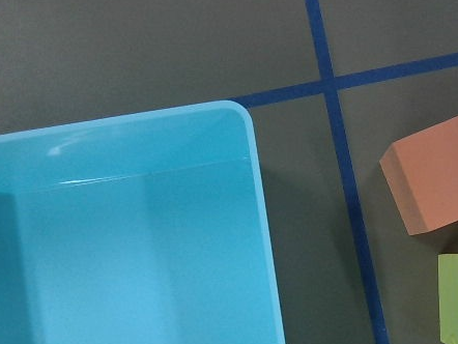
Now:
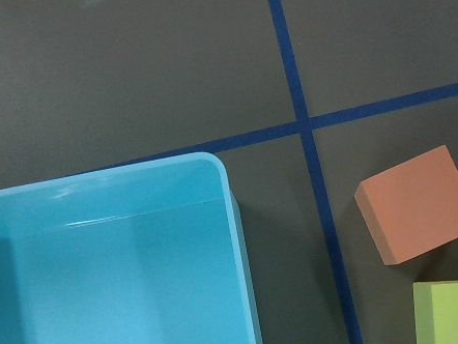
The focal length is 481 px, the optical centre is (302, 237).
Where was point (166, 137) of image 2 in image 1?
[181, 92]
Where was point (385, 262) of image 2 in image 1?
[411, 232]
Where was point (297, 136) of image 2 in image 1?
[321, 96]
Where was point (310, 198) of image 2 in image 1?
[333, 162]
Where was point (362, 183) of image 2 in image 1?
[393, 145]
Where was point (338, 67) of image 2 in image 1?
[367, 24]
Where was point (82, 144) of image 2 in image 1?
[92, 97]
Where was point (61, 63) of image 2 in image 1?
[71, 9]
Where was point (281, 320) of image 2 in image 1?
[298, 290]
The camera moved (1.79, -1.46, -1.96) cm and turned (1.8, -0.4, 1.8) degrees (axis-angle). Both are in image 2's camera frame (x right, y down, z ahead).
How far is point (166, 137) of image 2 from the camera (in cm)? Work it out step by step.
Same point in image 1: (181, 92)
Lens distortion: small
With the camera's turn undone = (181, 92) rotated by (-1.8, 0.4, -1.8) degrees = (181, 112)
Disparity in y = 112 − 137 = -25 px
Pixels from centre = 112 − 237 = -125 px
Depth = (focal length × move down − pixels from centre × move ahead) / disparity = (481 × (-1.46) − (-125) × (-1.96)) / (-25) = (-702.26 − 245) / (-25) = -947.26 / (-25) = 37.9 cm
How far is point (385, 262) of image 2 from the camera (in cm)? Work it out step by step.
Same point in image 1: (411, 232)
Lens distortion: small
With the camera's turn undone = (411, 232) rotated by (-1.8, 0.4, -1.8) degrees = (415, 244)
Disparity in x = 415 − 385 = 30 px
Pixels from centre = 415 − 302 = 113 px
Depth = (focal length × move right − pixels from centre × move ahead) / disparity = (481 × 1.79 − 113 × (-1.96)) / 30 = (860.99 − (-221.48)) / 30 = 1082.47 / 30 = 36.1 cm
